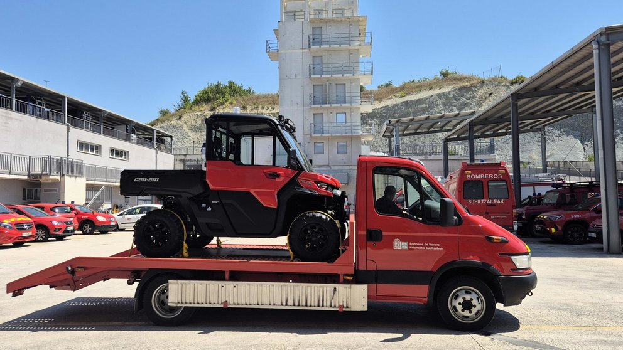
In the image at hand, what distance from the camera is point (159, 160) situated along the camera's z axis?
4578cm

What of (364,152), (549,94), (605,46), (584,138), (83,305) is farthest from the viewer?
(584,138)

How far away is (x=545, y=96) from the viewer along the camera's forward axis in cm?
2311

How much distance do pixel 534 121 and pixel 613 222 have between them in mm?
21067

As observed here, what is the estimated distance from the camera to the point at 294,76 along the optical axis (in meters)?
44.3

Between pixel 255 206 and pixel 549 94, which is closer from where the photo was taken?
pixel 255 206

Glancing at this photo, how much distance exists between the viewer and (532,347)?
510 centimetres

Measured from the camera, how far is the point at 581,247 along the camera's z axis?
15102 millimetres

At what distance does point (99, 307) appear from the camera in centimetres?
702

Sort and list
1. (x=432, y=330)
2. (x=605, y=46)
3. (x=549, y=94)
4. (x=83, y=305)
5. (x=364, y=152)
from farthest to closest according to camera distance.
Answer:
(x=364, y=152) > (x=549, y=94) > (x=605, y=46) > (x=83, y=305) > (x=432, y=330)

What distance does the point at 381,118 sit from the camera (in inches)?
3098

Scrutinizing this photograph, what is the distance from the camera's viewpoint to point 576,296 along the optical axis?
776 cm

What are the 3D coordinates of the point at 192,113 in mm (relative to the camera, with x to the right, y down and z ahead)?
(-22338, -11493, 79625)

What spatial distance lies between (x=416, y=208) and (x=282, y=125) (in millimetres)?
2323

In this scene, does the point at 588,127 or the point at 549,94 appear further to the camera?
the point at 588,127

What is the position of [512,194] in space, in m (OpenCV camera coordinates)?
(7.29, 0.72, 15.36)

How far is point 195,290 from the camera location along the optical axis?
5.68m

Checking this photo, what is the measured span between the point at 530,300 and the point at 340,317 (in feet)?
11.7

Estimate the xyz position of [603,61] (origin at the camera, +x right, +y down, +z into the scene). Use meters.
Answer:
(9.67, -3.75, 14.03)

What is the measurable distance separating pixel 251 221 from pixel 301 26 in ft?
135

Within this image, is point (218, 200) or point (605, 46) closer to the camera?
point (218, 200)

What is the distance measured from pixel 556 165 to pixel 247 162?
175ft

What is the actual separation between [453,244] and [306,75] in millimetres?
40284
